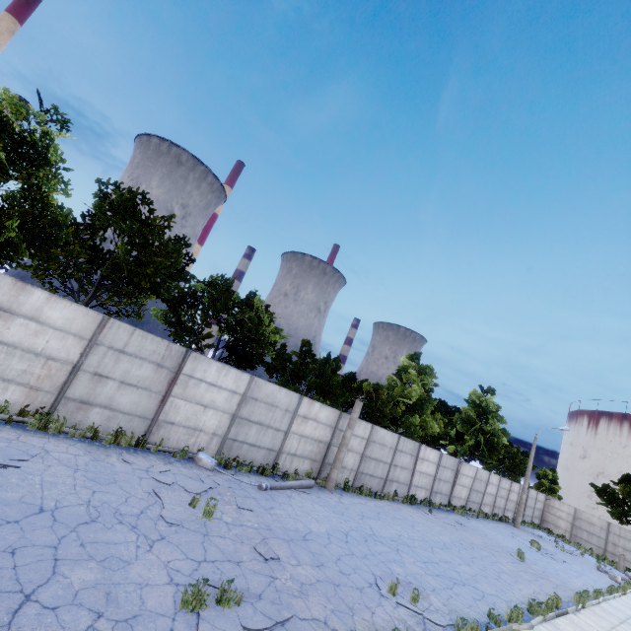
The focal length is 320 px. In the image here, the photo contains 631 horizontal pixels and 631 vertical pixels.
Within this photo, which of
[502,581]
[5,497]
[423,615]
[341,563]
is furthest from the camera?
[502,581]

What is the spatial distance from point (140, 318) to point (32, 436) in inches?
355

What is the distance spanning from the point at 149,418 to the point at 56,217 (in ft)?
27.2

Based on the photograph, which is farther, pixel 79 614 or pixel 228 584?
pixel 228 584

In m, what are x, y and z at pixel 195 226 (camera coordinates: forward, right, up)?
(79.62, -30.23, 22.52)

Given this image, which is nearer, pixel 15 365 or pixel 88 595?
pixel 88 595

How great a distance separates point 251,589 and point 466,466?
2473 cm

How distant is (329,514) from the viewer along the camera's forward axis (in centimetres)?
1246

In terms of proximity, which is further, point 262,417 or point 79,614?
point 262,417

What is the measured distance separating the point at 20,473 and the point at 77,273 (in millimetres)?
11141

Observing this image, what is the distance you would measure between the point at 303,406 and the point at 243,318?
6.23 meters

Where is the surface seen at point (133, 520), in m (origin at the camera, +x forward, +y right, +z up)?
(6.97, -4.02, -4.52)

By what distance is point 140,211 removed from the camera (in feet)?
47.1

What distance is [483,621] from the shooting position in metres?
9.01

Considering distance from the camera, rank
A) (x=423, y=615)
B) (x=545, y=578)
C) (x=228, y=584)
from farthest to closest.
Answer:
1. (x=545, y=578)
2. (x=423, y=615)
3. (x=228, y=584)

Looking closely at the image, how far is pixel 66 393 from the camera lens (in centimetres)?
1016

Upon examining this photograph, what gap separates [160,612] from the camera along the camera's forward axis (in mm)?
4953

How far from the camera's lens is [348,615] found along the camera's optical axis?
267 inches

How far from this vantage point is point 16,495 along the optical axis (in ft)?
20.4

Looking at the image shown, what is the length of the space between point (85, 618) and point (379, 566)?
27.0ft

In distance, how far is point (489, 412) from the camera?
32125 millimetres

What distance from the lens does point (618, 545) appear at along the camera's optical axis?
108 ft

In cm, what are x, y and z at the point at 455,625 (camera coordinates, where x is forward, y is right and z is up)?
(767, 342, -754)
